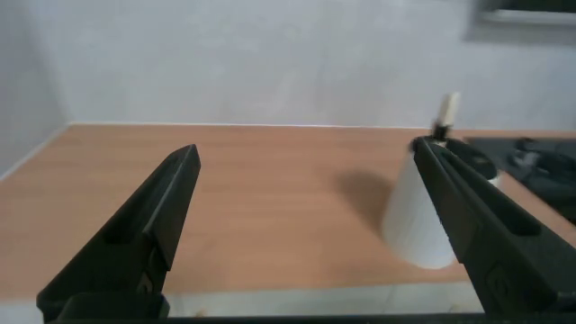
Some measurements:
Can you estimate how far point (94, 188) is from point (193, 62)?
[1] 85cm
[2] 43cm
2
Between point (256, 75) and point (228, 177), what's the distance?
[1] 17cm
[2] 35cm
2
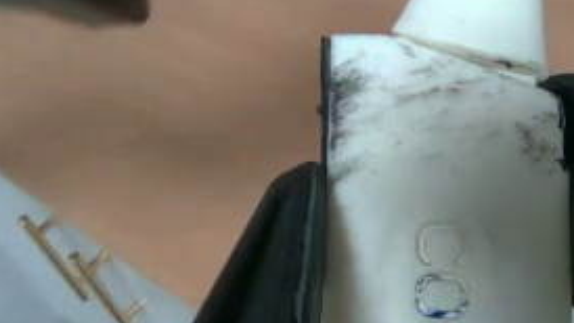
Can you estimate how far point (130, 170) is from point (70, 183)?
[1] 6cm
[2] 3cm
1
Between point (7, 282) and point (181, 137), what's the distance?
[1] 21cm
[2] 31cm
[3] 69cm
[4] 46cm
3
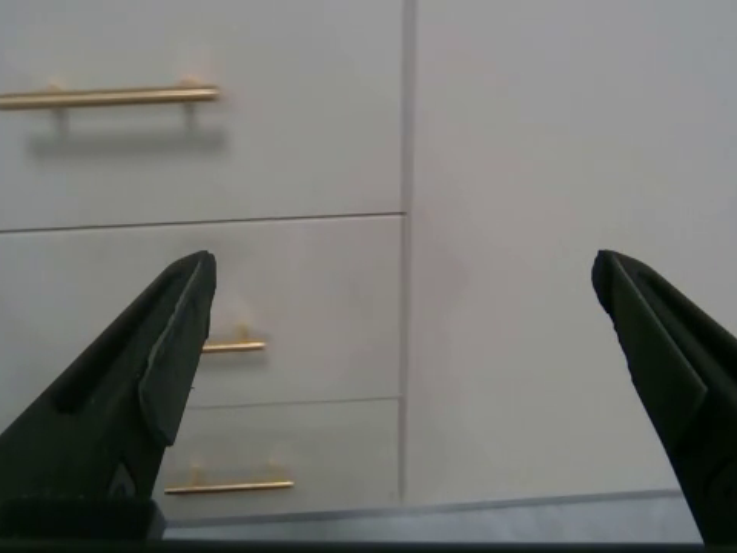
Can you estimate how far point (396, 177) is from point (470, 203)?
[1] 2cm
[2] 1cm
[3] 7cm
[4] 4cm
3
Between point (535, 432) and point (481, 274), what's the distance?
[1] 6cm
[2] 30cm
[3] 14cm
2
